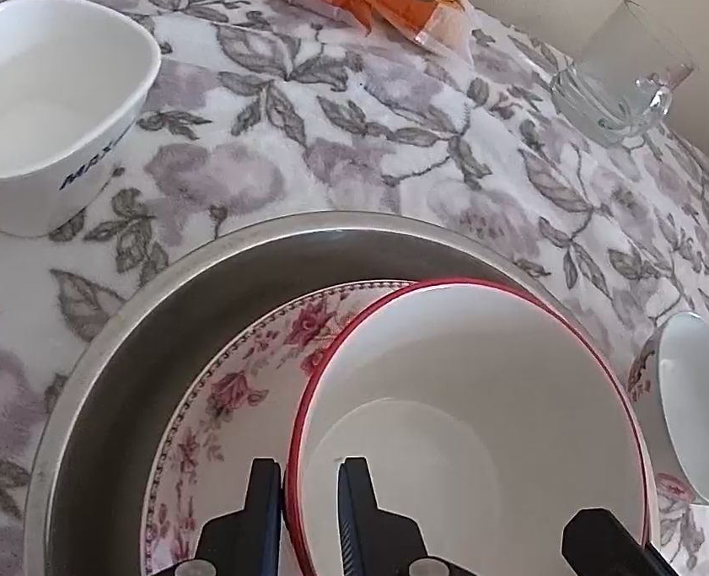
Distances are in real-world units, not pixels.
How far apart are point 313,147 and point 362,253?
4.53 inches

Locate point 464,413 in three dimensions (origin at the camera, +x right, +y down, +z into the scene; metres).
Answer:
(0.039, 0.044, 0.176)

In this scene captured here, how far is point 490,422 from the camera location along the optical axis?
0.570 feet

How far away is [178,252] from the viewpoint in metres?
0.219

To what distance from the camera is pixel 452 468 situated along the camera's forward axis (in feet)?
0.562

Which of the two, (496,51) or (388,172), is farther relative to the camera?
(496,51)

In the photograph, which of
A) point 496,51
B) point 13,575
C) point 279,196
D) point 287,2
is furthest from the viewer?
point 496,51

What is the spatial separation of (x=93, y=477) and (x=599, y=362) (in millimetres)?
152

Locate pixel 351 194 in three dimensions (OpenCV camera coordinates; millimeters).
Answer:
(-1, -49, 270)

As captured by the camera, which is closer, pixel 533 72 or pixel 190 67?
pixel 190 67

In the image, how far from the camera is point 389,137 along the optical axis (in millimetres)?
301

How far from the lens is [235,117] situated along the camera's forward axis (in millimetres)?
268

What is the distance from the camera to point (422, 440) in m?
0.172

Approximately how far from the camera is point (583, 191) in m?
0.353

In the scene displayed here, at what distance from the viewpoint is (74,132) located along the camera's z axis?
0.741 ft

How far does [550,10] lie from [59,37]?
47.3 cm

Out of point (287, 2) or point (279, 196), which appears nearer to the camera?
point (279, 196)

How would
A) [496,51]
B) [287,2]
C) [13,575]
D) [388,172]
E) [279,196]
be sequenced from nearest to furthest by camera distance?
[13,575] → [279,196] → [388,172] → [287,2] → [496,51]

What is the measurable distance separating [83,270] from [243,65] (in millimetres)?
157

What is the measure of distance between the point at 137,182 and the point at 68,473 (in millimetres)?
153

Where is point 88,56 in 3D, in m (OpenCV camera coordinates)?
(-0.122, -0.114, 0.206)

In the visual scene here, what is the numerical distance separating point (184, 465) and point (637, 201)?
15.73 inches

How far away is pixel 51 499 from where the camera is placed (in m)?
0.109
